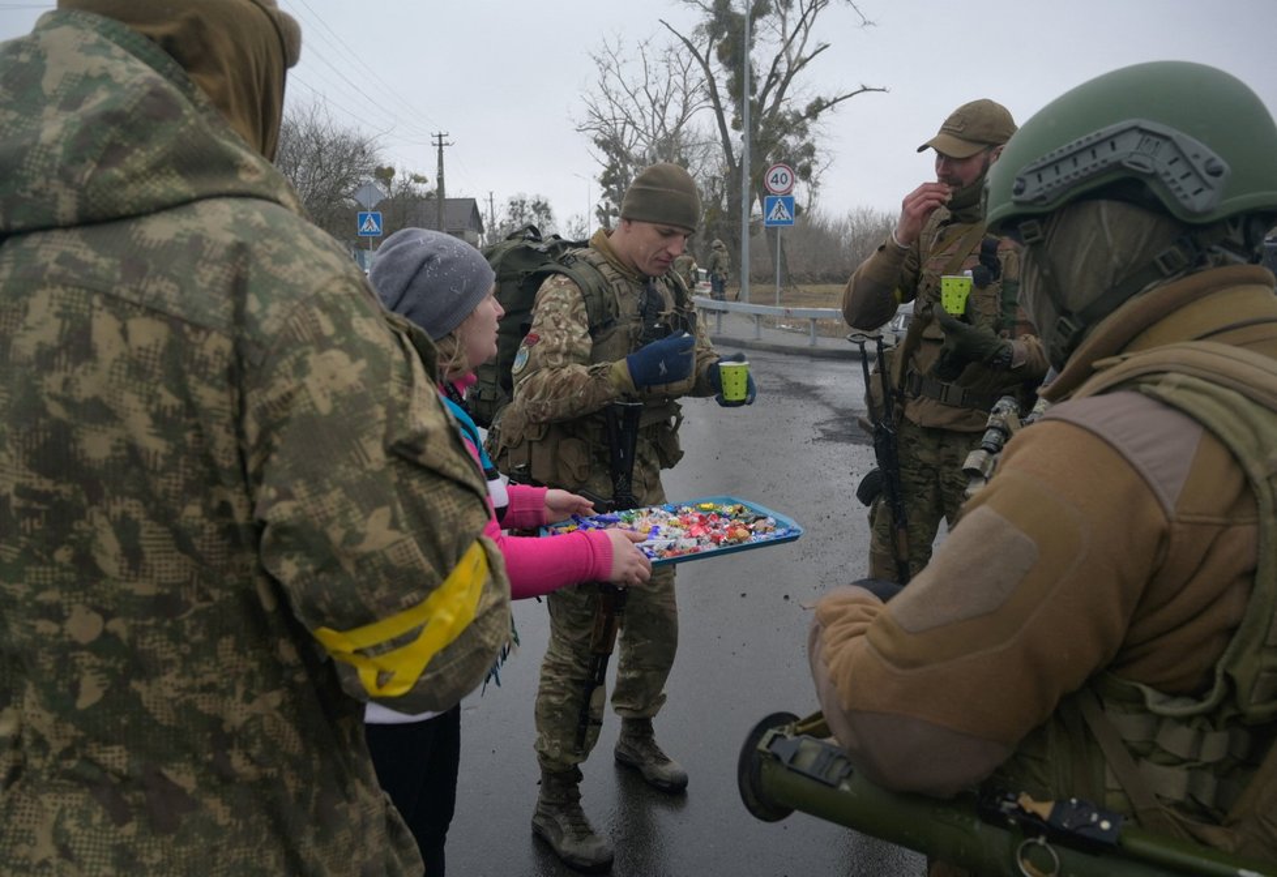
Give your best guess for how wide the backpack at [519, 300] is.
1.2 feet
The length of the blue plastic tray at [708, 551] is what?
1.8 feet
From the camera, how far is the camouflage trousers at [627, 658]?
9.9 feet
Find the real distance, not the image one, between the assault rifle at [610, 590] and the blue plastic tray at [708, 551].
1.3 feet
